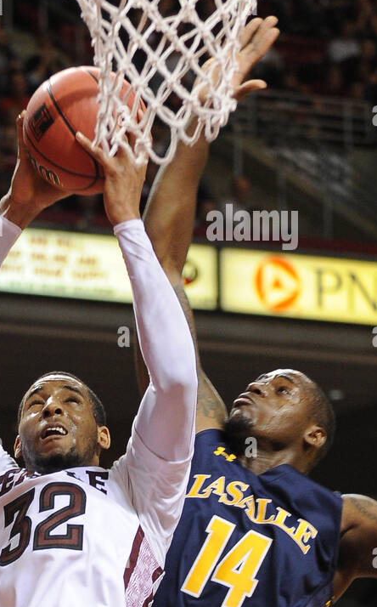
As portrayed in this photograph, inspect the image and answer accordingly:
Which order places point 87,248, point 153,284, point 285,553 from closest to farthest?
point 153,284, point 285,553, point 87,248

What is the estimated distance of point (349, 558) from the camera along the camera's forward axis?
401 centimetres

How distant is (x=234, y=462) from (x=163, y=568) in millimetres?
641

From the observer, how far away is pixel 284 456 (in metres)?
4.15

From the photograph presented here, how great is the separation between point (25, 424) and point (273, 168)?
9174 mm

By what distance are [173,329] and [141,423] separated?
0.23m

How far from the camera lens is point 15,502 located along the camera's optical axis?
11.0 feet

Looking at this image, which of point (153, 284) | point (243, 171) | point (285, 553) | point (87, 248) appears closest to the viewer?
point (153, 284)

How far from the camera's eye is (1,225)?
3467 millimetres

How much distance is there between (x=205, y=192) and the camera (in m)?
11.7

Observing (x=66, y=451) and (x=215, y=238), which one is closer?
(x=66, y=451)

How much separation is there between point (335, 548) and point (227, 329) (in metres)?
7.38

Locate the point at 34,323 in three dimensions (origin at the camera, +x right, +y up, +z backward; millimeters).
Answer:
(-1051, -136, -10987)

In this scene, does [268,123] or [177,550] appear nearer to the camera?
[177,550]

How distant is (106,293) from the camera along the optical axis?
36.2 ft

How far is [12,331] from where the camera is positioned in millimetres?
10970

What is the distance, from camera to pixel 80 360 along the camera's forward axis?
11.7 metres

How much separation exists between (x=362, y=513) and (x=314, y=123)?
28.8 ft

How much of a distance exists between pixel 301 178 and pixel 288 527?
340 inches

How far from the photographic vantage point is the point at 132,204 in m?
3.38

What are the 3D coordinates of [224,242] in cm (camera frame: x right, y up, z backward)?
(25, 42, -1117)

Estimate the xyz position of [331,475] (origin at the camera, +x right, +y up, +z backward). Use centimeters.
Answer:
(132, -159, -1482)

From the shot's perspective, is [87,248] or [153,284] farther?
[87,248]
